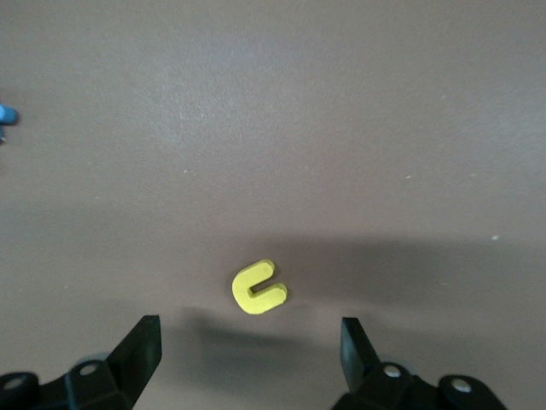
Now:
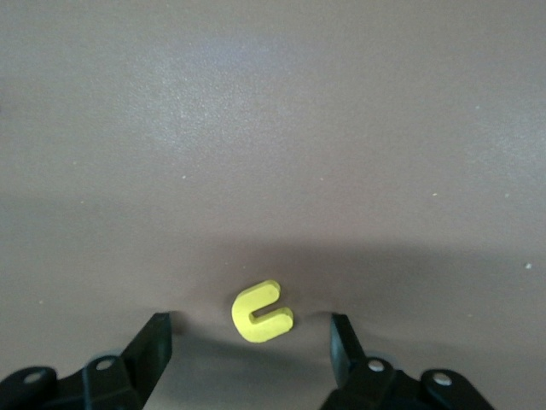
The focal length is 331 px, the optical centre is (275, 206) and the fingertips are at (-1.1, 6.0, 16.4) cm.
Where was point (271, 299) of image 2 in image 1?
[266, 275]
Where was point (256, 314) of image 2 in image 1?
[254, 289]
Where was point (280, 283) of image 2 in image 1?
[274, 261]
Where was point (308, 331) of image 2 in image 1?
[301, 304]
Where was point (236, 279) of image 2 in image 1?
[235, 260]
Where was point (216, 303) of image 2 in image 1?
[218, 282]
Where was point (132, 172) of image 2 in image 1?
[140, 169]
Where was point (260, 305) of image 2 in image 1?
[257, 281]
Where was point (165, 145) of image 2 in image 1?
[168, 144]
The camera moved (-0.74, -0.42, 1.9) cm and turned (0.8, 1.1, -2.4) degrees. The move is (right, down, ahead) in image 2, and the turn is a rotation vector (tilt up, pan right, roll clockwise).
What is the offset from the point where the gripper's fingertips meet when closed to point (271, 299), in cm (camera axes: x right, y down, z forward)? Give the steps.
Same point in image 1: (266, 275)
Lens distortion: small
Corrected for the turn = (266, 275) rotated by (-0.8, -1.1, 2.4) degrees = (257, 279)
Parallax in y = 279 − 299 = -20 px
Pixels from centre = 279 − 206 = 73 px
Depth = (focal length × move down − pixels from centre × move ahead) / parallax = (331 × (-0.42) − 73 × 1.9) / (-20) = (-139.02 − 138.7) / (-20) = -277.72 / (-20) = 13.9 cm
Right of the camera = (x − centre x) × depth / focal length = (271 − 275) × 13.9 / 331 = -0.2 cm
Down from the camera = (y − centre y) × depth / focal length = (299 − 206) × 13.9 / 331 = 3.9 cm
From the fingertips = (right, down, depth) − fingertips = (-0.2, 3.9, 13.9) − (-1.1, 6.0, 16.4) = (0.9, -2.1, -2.5) cm
Would the fingertips close on that exact spot? no
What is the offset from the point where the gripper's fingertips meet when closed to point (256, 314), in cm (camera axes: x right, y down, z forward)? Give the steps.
Same point in image 1: (254, 289)
Lens distortion: small
Corrected for the turn = (254, 289) rotated by (-0.8, -1.1, 2.4) degrees = (244, 293)
Parallax in y = 293 − 314 = -21 px
Pixels from centre = 293 − 206 = 87 px
Depth = (focal length × move down − pixels from centre × move ahead) / parallax = (331 × (-0.42) − 87 × 1.9) / (-21) = (-139.02 − 165.3) / (-21) = -304.32 / (-21) = 14.5 cm
Right of the camera = (x − centre x) × depth / focal length = (256 − 275) × 14.5 / 331 = -0.8 cm
Down from the camera = (y − centre y) × depth / focal length = (314 − 206) × 14.5 / 331 = 4.7 cm
From the fingertips = (right, down, depth) − fingertips = (-0.8, 4.7, 14.5) − (-1.1, 6.0, 16.4) = (0.3, -1.3, -1.9) cm
Would the fingertips close on that exact spot? maybe
